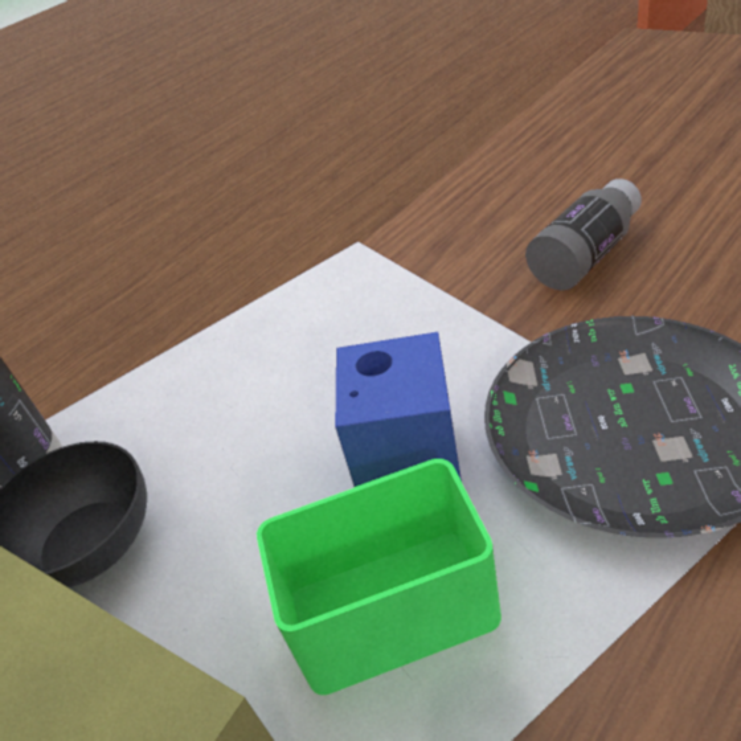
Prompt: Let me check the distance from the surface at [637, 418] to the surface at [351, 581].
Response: 7.3 inches

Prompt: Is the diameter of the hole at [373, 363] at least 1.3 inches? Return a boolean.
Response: False

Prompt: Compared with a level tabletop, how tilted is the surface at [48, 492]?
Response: 58 degrees

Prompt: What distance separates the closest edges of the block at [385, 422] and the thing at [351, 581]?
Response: 0.7 inches

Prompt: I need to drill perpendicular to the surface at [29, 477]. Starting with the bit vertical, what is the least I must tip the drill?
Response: 84 degrees

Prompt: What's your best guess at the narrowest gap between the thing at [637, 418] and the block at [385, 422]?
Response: 0.7 inches

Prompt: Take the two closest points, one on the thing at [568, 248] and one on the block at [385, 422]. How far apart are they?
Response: 5.6 inches

